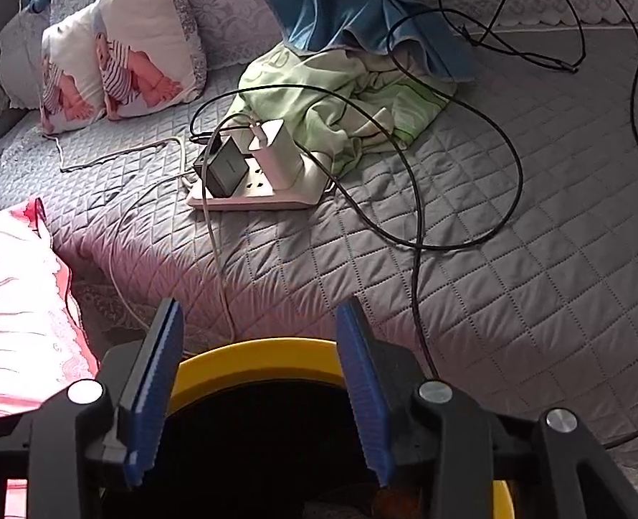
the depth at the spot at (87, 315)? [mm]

Approximately 733 mm

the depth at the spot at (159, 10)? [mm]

Approximately 856 mm

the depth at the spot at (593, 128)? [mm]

Approximately 406 mm

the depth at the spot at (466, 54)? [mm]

Approximately 540 mm

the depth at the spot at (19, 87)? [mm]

Approximately 1706 mm

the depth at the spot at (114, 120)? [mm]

Approximately 1070 mm

